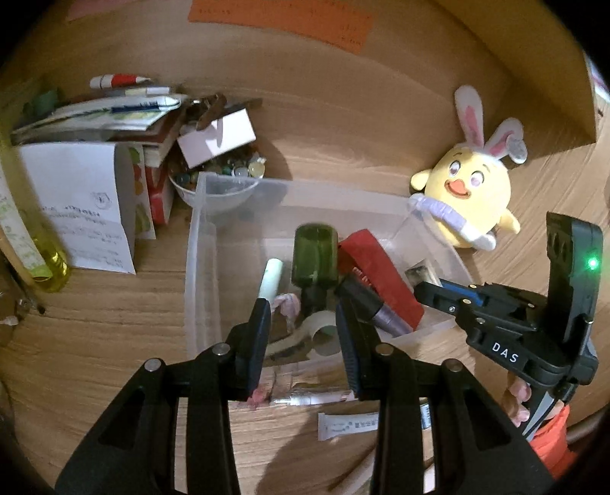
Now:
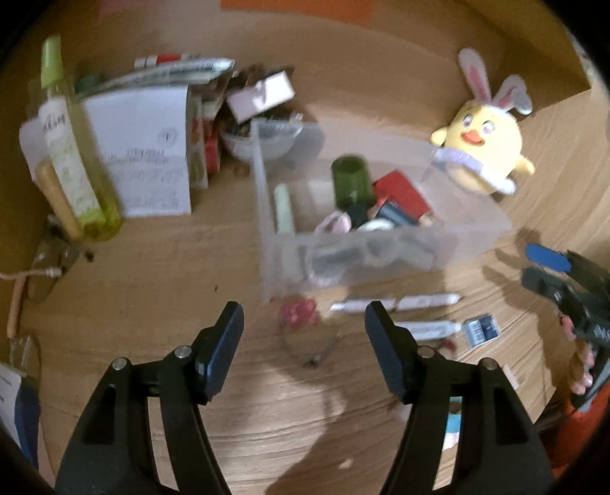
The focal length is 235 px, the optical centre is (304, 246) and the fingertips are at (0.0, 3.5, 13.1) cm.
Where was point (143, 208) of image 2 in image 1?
[89, 260]
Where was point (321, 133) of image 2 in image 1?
[283, 184]
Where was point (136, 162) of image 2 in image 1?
[76, 218]
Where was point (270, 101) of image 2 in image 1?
[226, 144]
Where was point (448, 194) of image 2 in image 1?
[421, 248]
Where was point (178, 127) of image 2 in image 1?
[110, 191]
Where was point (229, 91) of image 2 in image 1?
[183, 126]
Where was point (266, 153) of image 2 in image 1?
[217, 208]
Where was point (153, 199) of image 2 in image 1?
[97, 254]
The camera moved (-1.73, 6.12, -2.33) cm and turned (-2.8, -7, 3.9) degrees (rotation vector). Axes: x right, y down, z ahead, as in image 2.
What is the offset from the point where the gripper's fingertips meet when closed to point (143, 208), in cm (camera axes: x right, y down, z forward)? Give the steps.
Match in image 1: (89, 260)
Lens distortion: too large to triangulate
Depth by eye: about 20.9 cm
Right of the camera: about -17.6 cm
Down from the camera: about -4.1 cm
Offset = (right, down, depth) - fingertips = (-17.6, -4.1, 20.9) - (0.0, 3.5, 13.1) = (-17.6, -7.6, 7.8) cm
Between the fingers? no
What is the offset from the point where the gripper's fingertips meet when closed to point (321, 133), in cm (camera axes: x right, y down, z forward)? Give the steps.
Match in image 1: (283, 184)
Lens distortion: too large to triangulate
Depth by eye: about 23.4 cm
Right of the camera: about 1.8 cm
Down from the camera: about -12.3 cm
Offset = (right, down, depth) - fingertips = (1.8, -12.3, 23.4) - (0.0, 3.5, 13.1) = (1.8, -15.8, 10.3) cm
Between the fingers? no
